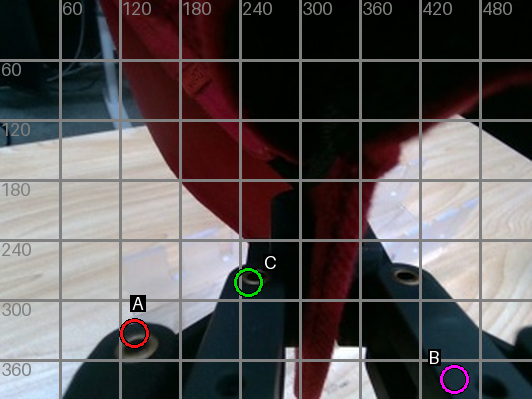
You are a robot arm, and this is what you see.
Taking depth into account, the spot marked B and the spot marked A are 5.0 cm apart.
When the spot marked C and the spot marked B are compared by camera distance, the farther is the spot marked C.
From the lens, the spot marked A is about 6.1 cm away.
